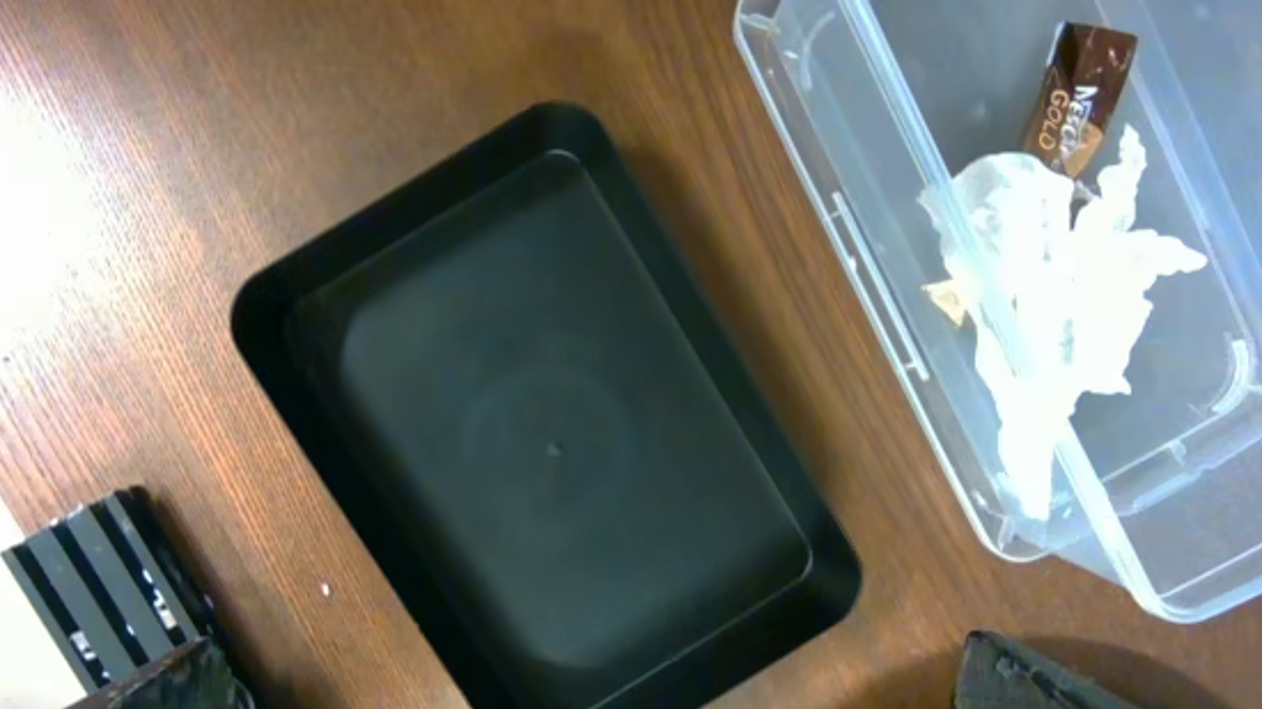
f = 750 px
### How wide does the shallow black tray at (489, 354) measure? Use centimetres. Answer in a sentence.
To fit around the shallow black tray at (489, 354), the fingers should spread 19.7 cm.

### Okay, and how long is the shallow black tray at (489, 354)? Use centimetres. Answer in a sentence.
Taking its longest dimension, the shallow black tray at (489, 354) measures about 28.1 cm.

